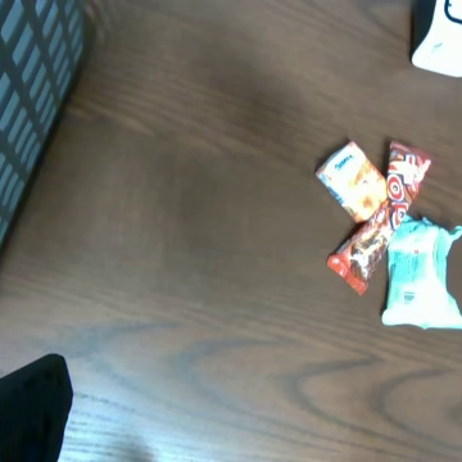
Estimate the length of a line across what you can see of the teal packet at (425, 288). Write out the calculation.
Physical size ≈ 11.2 cm
Edge pixels: (423, 327), (430, 223)
Apparent size = √((430 - 423)² + (327 - 223)²) = 104 px
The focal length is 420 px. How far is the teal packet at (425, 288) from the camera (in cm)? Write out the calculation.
Depth = focal length · physical size / apparent size = 420 · 11.2 / 104 = 45.2 cm
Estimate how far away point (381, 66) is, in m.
0.51
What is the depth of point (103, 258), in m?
0.40
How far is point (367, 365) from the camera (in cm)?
43.9
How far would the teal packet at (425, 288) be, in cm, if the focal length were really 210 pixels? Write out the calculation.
Depth = focal length · physical size / apparent size = 210 · 11.2 / 104 = 22.6 cm
